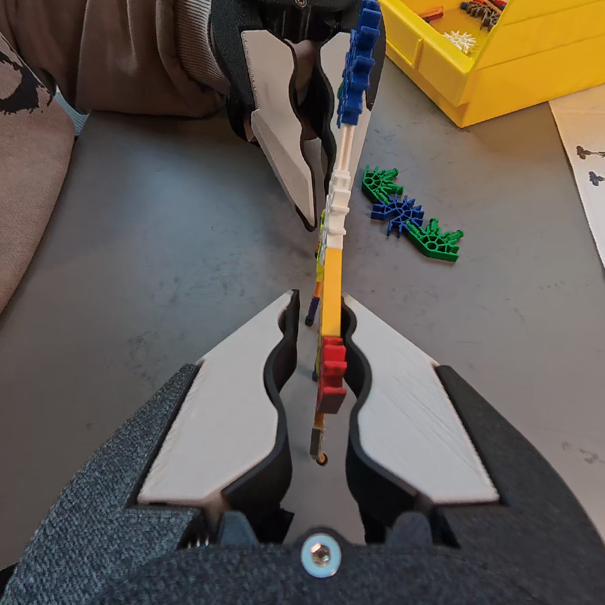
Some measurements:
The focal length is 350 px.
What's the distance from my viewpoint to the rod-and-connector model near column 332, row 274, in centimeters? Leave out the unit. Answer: 12.7
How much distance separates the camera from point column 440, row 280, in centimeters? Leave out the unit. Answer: 23.0
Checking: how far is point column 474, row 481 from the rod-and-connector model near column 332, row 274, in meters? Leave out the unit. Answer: 0.082
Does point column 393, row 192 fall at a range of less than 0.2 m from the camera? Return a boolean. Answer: false
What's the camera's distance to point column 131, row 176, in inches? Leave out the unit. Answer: 11.8
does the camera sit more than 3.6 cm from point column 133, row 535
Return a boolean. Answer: true
